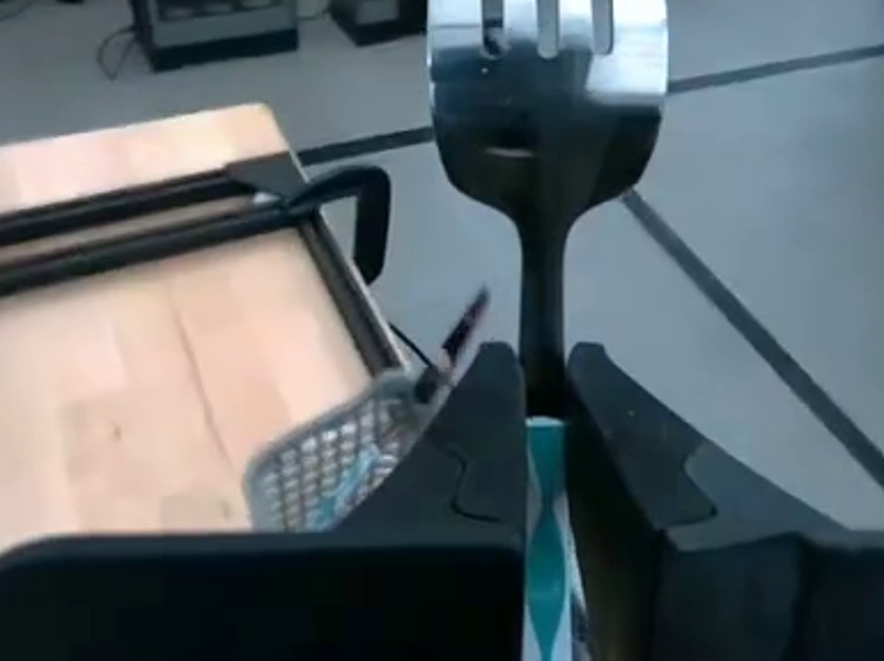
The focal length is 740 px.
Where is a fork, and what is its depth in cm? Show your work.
Position in the image: (545, 51)
Opposite edges: (435, 126), (657, 126)
Span in pixels = 657 - 435 = 222 px
Actual span ≈ 3.0 cm
Distance = focal length · actual span / span in pixels = 740 · 3.0 / 222 = 10.0 cm
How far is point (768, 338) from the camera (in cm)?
175.8
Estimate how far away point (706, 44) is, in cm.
273.9
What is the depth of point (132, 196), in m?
0.62
